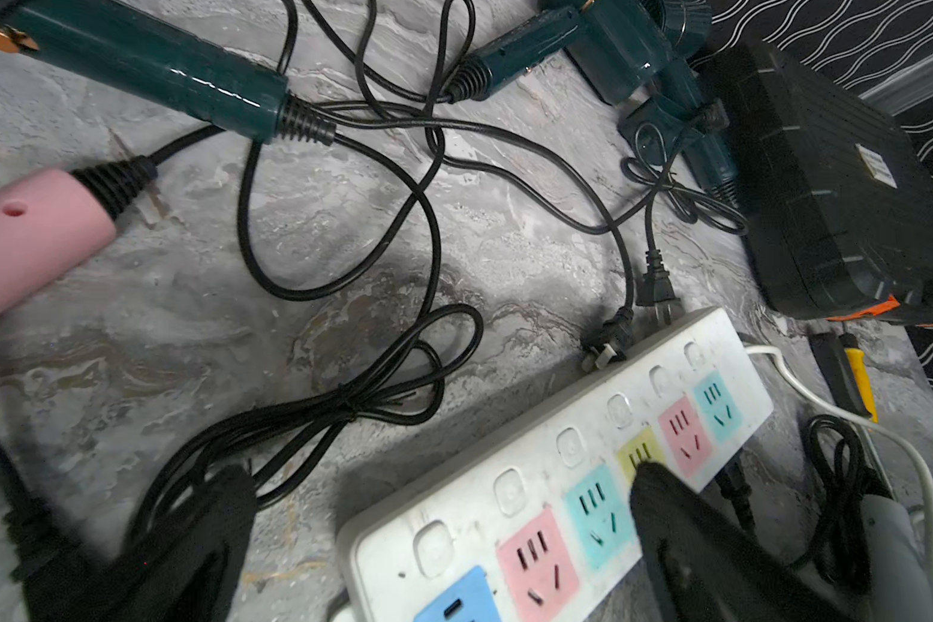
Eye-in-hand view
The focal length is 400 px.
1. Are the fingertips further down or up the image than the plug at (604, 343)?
Down.
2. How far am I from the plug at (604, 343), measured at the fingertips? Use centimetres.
18.8
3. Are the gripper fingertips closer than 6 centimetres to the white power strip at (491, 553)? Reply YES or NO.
NO.
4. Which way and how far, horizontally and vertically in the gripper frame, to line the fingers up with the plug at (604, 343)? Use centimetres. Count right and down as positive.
(10.1, 7.1)
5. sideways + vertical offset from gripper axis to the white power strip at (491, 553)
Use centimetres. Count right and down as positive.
(2.0, 9.1)
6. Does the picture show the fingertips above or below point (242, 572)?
Above.
